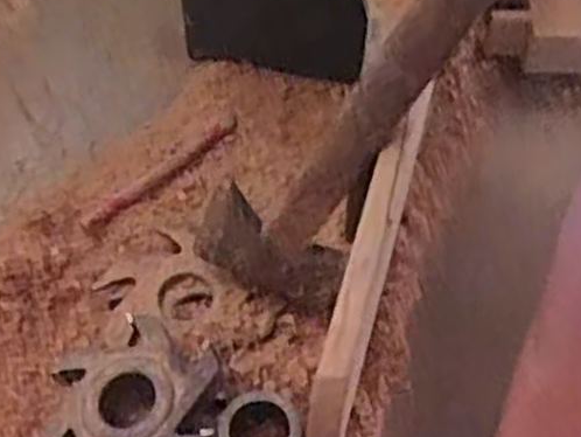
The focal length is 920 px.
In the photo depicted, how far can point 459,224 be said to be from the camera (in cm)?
64.6

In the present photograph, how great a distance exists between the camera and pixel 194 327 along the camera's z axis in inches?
21.92

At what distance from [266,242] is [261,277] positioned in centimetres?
2.3

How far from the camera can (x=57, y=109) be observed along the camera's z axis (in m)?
0.70

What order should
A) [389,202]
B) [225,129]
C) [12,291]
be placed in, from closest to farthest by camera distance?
[389,202], [12,291], [225,129]

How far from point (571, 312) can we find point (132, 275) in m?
0.29

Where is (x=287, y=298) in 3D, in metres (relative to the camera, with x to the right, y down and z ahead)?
(-0.002, 0.050, 0.573)

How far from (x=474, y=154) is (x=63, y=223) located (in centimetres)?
29.5

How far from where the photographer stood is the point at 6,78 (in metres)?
0.74

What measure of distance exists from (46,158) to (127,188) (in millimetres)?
73

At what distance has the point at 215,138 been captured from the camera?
0.67 meters

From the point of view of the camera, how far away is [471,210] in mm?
651

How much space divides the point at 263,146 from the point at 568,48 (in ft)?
0.76

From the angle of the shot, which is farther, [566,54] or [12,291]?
[566,54]

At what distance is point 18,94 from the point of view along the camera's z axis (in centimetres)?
72.9

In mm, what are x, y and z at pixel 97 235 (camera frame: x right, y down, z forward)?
(-132, 11, 618)

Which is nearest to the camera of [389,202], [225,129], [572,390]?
[572,390]

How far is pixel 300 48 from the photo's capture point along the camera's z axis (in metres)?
0.68

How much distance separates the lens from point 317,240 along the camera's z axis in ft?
1.86

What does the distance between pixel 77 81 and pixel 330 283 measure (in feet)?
0.92

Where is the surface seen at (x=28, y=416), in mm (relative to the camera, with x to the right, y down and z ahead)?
(-161, 121, 543)

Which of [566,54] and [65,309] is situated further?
[566,54]
